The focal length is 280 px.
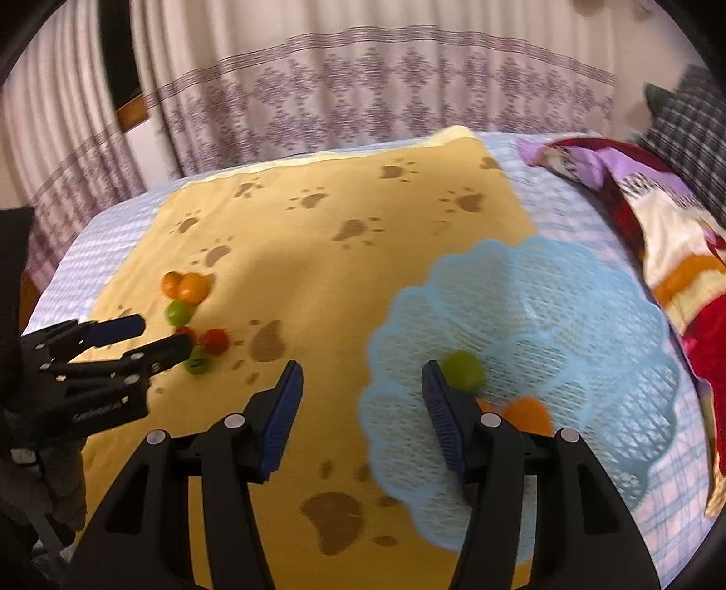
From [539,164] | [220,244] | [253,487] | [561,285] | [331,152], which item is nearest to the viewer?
[253,487]

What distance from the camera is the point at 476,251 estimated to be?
0.639 ft

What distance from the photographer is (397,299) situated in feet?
0.609

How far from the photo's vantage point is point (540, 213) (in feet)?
0.989

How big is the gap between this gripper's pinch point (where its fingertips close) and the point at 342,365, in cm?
8.5

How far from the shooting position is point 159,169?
2.667 ft

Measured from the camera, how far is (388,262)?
0.276 m

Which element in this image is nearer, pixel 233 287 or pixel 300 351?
pixel 300 351

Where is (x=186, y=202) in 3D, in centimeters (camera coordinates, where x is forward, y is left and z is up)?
(46.6, 35.4, 19.5)

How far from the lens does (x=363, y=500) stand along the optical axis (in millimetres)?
140

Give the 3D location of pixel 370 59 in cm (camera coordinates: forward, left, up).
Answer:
(54.1, -2.8, 63.4)

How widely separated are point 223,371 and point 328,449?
123 millimetres

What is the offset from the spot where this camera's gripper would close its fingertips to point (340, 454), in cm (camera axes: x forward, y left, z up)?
(3.5, 1.4, -6.8)

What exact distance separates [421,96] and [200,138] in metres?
0.661

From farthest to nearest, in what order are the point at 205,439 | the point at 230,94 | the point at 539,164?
1. the point at 230,94
2. the point at 539,164
3. the point at 205,439

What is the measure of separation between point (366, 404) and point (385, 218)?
0.238 meters

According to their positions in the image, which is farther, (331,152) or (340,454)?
(331,152)

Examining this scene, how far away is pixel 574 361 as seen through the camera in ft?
0.529

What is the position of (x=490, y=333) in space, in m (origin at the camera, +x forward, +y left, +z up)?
(0.200, -0.102, -0.028)

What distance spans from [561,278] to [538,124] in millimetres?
857

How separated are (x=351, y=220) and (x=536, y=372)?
10.46 inches

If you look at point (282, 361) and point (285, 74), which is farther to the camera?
point (285, 74)

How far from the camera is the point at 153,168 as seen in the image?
2.635 feet

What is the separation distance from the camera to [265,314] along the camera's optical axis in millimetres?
261

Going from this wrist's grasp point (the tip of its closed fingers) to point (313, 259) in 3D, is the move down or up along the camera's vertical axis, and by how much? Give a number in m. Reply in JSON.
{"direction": "up", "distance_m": 0.078}

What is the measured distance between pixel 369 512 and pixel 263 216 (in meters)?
0.386

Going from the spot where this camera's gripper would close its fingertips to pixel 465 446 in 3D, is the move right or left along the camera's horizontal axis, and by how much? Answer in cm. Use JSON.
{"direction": "right", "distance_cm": 2.8}
